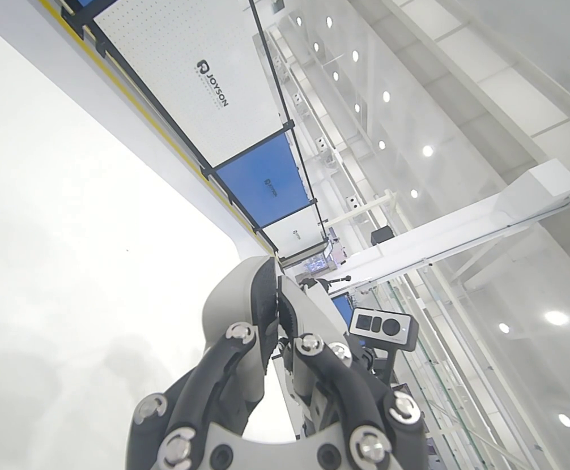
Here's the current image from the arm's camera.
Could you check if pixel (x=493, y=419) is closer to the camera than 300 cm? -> no
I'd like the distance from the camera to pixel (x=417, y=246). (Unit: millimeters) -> approx. 3912 mm
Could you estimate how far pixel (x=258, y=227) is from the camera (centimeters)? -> approx. 369.0 cm
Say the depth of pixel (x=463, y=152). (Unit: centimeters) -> approx. 415.8 cm
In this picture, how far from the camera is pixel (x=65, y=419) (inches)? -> approx. 6.6 in
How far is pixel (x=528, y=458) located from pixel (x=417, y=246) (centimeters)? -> approx. 395.4 cm
